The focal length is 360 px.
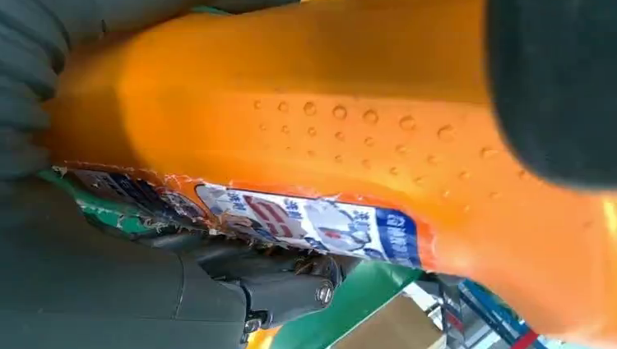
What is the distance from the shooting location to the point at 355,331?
768 millimetres

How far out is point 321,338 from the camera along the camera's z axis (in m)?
0.699

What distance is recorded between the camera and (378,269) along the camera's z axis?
660mm

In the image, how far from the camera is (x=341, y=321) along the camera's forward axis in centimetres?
70.2

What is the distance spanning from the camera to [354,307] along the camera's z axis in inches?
27.45
